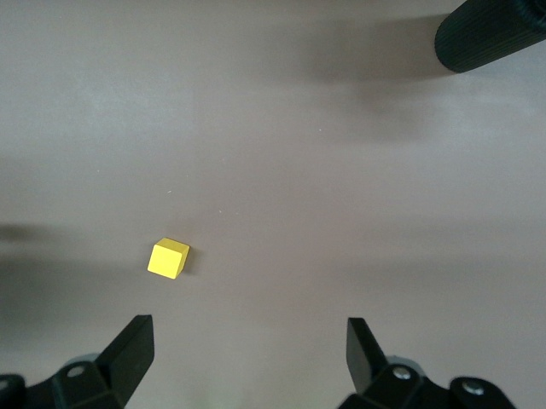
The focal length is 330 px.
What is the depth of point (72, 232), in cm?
60.0
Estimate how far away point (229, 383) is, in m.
0.65
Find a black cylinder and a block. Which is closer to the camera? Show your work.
Black cylinder: pixel (486, 30), depth ~ 40.5 cm
Block: pixel (169, 253), depth ~ 55.3 cm
Comparison: 40.5 < 55.3
Answer: black cylinder
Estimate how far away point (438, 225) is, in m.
0.59
